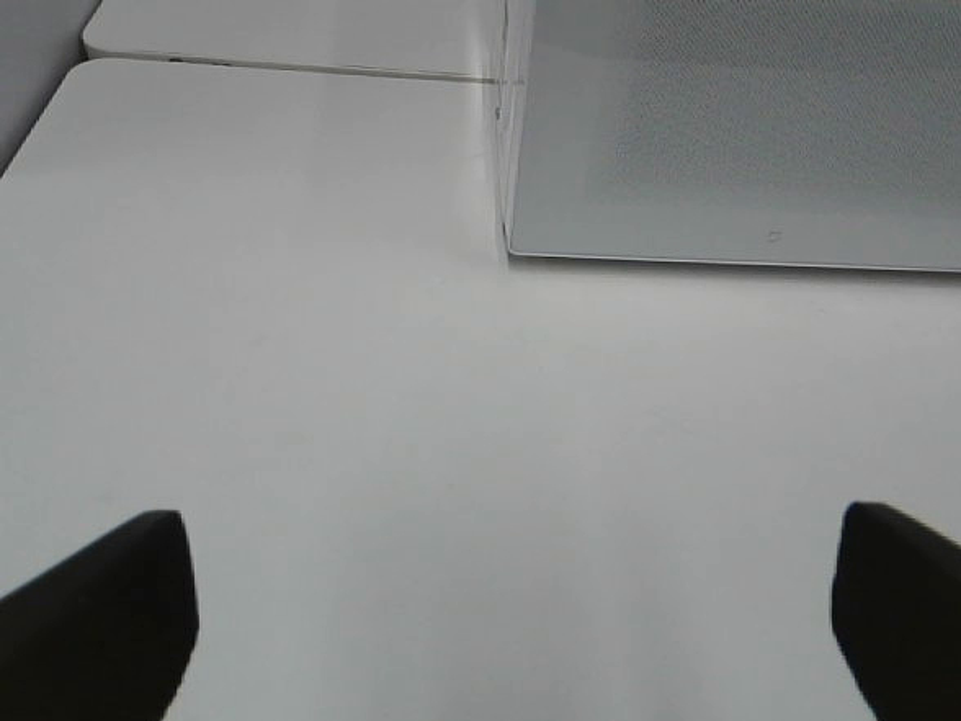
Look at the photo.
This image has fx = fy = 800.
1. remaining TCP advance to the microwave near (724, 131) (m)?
0.370 meters
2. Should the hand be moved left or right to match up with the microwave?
Right
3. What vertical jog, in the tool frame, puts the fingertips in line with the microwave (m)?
Up 0.029 meters
